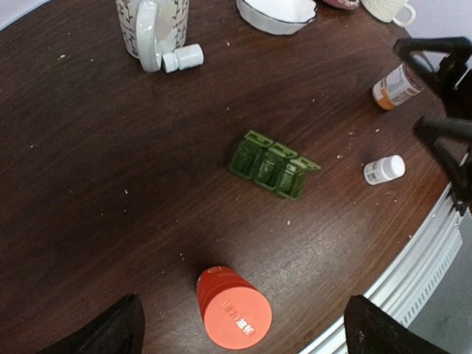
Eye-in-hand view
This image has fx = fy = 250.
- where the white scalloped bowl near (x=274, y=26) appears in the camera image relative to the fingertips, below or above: above
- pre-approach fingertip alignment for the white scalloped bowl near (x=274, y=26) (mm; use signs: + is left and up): (-43, 172)
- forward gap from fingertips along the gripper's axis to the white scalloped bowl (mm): 330
